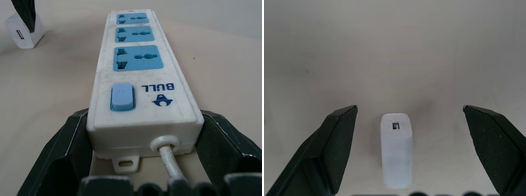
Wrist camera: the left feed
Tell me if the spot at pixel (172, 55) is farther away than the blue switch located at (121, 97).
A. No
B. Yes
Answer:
B. Yes
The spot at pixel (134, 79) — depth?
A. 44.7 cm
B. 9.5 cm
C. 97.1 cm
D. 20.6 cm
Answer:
B. 9.5 cm
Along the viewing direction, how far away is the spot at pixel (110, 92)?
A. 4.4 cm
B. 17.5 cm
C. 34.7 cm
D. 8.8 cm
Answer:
D. 8.8 cm
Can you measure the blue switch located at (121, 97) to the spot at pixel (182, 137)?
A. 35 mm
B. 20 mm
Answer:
A. 35 mm
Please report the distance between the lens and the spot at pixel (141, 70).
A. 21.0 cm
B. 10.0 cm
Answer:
B. 10.0 cm
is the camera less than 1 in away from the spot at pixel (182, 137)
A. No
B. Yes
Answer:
A. No
